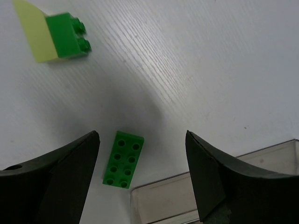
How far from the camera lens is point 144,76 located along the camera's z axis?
19.2cm

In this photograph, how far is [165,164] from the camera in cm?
22.2

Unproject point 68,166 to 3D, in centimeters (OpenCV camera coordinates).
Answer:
(-4.1, 2.6, 9.2)

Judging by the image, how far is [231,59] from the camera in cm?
19.8

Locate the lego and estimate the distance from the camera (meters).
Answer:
(122, 159), 0.203 meters

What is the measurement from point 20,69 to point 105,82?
81 mm

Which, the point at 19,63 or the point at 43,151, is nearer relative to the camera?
the point at 19,63

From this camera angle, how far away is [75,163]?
10.0 cm

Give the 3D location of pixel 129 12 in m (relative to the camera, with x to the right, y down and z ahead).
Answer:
(-0.019, -0.098, 0.174)

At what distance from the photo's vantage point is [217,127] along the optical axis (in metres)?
0.217

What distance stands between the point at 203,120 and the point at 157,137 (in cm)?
5.8

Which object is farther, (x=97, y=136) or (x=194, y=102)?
(x=194, y=102)

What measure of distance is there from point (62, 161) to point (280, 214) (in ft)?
0.275

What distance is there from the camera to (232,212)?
0.069 metres

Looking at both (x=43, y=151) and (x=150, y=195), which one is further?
(x=150, y=195)

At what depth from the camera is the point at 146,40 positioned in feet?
0.600

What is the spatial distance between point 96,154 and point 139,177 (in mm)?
100

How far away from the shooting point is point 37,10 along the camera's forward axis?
139 millimetres
